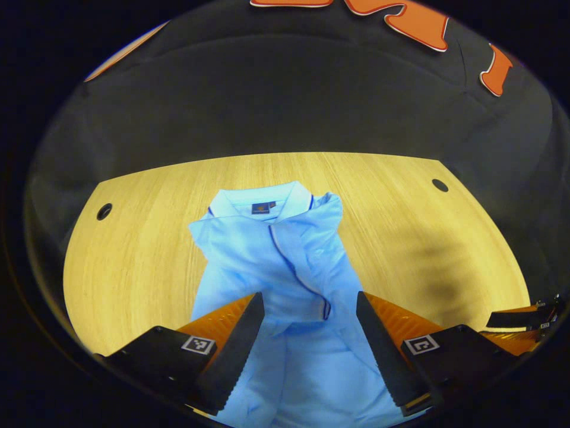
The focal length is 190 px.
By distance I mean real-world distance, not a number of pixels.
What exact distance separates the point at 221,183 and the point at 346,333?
36.5 cm

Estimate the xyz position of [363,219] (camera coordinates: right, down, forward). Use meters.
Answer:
(0.136, 0.010, 0.312)

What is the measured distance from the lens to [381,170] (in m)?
0.412

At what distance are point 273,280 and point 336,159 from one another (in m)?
0.351

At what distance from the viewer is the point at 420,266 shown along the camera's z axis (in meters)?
0.240

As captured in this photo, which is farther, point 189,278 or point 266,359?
point 189,278

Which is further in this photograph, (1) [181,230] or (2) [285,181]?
(2) [285,181]

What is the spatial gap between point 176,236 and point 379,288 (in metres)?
0.335

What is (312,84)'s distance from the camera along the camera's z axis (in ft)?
0.845

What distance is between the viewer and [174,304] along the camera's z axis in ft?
0.680

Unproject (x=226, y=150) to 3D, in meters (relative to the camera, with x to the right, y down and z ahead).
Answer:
(-0.136, -0.162, 0.397)

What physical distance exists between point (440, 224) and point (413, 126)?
0.266 m

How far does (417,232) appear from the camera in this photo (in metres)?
0.286

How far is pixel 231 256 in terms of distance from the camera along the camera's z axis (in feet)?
0.844

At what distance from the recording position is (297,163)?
1.365 feet

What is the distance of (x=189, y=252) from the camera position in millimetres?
268

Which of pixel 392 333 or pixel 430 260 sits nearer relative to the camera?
pixel 392 333

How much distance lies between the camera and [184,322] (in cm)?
19.0

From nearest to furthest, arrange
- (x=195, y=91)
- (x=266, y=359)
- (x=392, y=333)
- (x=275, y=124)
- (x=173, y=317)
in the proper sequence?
(x=392, y=333) < (x=266, y=359) < (x=173, y=317) < (x=195, y=91) < (x=275, y=124)

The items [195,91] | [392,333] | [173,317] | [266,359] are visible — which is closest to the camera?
[392,333]

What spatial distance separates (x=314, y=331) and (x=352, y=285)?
0.087 metres

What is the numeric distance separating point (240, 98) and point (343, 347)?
45.5 cm

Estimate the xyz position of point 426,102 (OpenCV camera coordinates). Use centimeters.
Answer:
(29.7, -28.7, 25.9)
